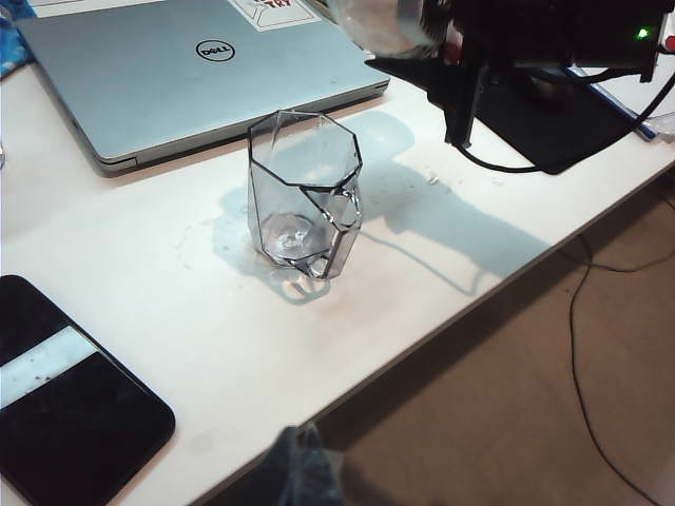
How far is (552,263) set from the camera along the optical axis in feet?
5.18

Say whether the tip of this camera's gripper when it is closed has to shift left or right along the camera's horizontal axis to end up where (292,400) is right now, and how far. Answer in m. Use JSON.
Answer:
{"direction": "left", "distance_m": 0.027}

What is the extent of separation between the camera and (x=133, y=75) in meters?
0.46

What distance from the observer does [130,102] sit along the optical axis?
439mm

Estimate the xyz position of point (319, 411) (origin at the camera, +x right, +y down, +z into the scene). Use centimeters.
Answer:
(-1.9, 10.6, 32.4)

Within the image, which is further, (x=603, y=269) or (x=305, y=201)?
(x=603, y=269)

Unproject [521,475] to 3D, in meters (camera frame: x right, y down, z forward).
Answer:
(0.410, 0.521, 1.130)

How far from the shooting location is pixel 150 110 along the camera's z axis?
1.438 ft

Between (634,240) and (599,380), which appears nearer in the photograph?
(599,380)

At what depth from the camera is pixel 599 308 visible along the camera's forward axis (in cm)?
149.9

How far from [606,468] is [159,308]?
4.080ft

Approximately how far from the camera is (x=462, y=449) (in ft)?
3.73

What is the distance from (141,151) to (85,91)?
0.300ft

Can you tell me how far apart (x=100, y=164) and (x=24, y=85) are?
14.4 cm

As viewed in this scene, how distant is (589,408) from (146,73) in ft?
4.27

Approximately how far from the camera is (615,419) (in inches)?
50.05

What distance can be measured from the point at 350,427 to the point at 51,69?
929 mm

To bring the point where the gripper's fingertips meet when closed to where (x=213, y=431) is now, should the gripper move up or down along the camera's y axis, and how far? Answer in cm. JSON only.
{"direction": "down", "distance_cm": 7.4}

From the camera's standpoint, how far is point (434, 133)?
1.766ft

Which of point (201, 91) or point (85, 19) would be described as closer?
point (201, 91)

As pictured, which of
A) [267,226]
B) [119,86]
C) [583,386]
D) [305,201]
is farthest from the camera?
[583,386]

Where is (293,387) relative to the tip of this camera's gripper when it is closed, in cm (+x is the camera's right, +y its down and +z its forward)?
(-2.7, 5.4, 23.4)

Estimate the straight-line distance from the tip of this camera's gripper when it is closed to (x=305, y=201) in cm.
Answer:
22.9

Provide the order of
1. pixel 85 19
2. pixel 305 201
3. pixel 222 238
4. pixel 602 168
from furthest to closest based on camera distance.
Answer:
1. pixel 602 168
2. pixel 85 19
3. pixel 222 238
4. pixel 305 201

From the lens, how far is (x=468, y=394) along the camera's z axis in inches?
48.26

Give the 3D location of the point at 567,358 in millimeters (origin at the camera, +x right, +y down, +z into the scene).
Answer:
(623, 295, 1356)

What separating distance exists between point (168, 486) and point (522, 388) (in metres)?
1.16
